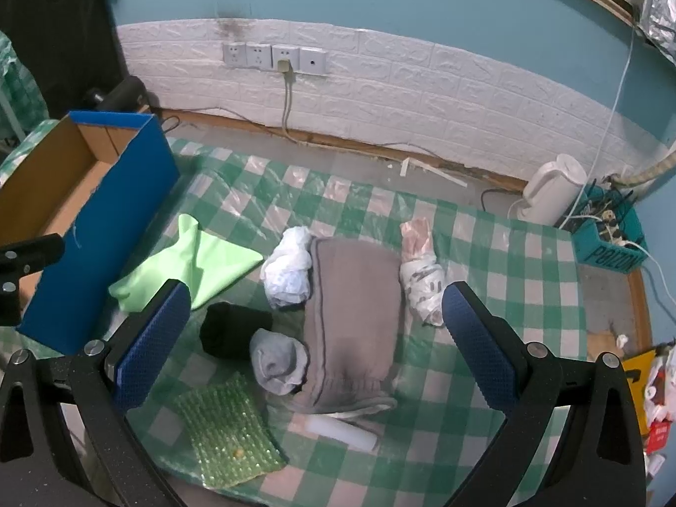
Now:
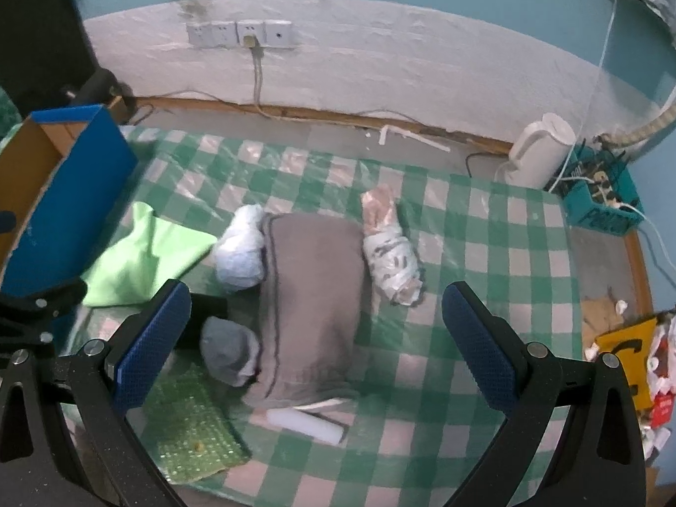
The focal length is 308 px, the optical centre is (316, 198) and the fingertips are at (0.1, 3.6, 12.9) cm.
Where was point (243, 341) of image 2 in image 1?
[293, 352]
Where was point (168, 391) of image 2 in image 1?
[208, 399]
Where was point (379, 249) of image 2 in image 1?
[416, 275]
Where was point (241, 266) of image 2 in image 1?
[291, 283]
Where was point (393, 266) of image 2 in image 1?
[429, 290]
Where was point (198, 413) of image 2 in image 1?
[239, 421]
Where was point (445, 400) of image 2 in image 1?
[466, 413]
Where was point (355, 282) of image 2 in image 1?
[394, 303]
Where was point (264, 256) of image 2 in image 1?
[311, 276]
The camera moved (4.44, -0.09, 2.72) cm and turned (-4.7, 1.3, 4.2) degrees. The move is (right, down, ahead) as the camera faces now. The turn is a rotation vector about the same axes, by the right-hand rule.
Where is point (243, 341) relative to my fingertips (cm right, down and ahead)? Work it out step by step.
Same point in image 1: (293, 352)
Lens distortion: too large to triangulate
Estimated depth: about 22.9 cm
Right of the camera: about -6.0 cm
Down from the camera: about 11.8 cm
From the fingertips = (right, down, depth) - fingertips = (-6.0, 11.8, 22.9) - (0.1, 3.6, 12.9) = (-6.1, 8.2, 10.0) cm
Is that point where the fingertips would close? no
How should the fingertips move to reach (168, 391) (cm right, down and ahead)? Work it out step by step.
Same point in image 1: (208, 399)
Lens distortion: too large to triangulate
Estimated depth: about 23.0 cm
Right of the camera: about -14.4 cm
Down from the camera: about 18.8 cm
From the fingertips = (right, down, depth) - fingertips = (-14.4, 18.8, 23.0) - (0.1, 3.6, 12.9) = (-14.5, 15.2, 10.1) cm
Is that point where the fingertips would close? no
